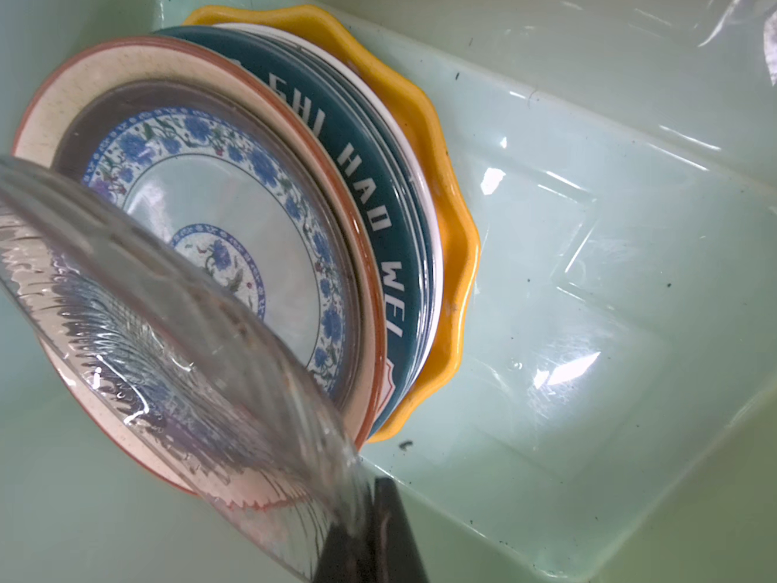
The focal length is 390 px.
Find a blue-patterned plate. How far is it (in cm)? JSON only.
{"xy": [163, 147], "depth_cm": 15.6}
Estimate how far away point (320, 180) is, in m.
0.124
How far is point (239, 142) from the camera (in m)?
0.141
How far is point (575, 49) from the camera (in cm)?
14.2
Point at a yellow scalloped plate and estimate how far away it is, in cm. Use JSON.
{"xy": [308, 22], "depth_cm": 14.5}
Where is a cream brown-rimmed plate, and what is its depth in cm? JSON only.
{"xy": [124, 61], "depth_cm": 13.3}
